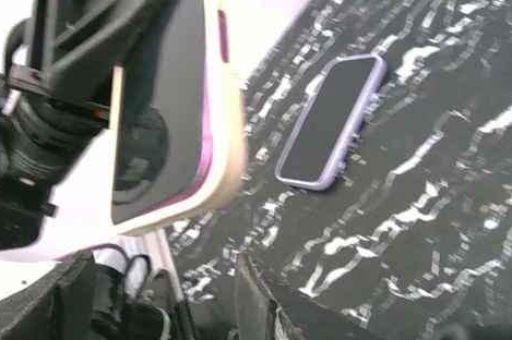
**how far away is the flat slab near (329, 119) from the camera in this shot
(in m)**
Around 0.491 m.

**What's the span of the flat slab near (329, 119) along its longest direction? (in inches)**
Approximately 6.2 in.

